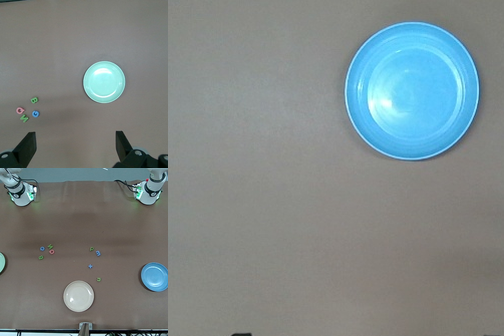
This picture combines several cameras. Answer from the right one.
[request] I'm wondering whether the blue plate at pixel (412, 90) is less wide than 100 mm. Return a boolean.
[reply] false
